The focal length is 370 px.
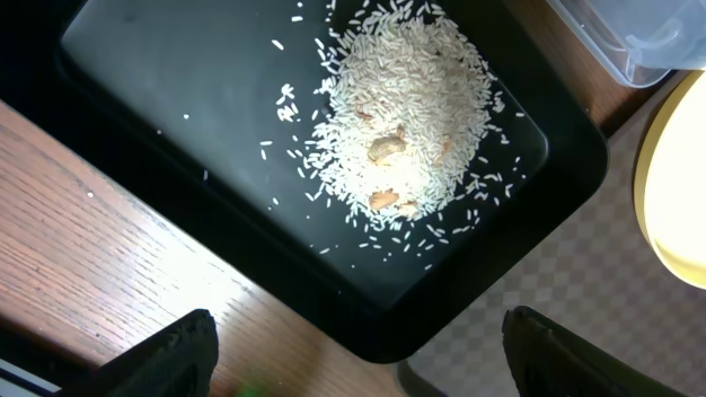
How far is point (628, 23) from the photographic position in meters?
0.208

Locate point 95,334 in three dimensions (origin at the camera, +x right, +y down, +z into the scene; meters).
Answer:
(-0.175, 0.092, 0.249)

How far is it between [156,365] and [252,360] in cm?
22.2

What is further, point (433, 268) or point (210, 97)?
point (433, 268)

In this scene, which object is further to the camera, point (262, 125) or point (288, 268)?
point (288, 268)

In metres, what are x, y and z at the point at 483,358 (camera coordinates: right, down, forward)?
(0.102, 0.125, 0.284)

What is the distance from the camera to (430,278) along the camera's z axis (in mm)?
254

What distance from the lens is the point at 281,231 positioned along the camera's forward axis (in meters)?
0.235

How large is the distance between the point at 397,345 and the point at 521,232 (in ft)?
0.348

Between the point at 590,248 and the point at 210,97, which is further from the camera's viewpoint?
the point at 590,248

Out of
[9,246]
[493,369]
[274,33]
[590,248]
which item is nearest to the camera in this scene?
[274,33]

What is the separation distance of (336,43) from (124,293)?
0.685 ft

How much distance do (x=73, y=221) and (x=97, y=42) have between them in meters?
0.107

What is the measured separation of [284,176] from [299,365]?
149mm

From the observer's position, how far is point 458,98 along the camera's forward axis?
0.708 feet

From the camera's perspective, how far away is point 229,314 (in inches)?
10.04

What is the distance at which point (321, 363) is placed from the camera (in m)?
0.277

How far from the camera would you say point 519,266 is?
261 mm

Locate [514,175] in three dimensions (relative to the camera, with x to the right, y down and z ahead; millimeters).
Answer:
(106, -15, 238)

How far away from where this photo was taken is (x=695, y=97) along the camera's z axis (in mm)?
225

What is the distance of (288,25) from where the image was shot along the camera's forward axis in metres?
0.197

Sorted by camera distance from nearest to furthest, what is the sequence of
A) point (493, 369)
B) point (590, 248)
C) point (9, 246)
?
point (9, 246) < point (590, 248) < point (493, 369)

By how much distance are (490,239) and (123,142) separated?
0.227 meters
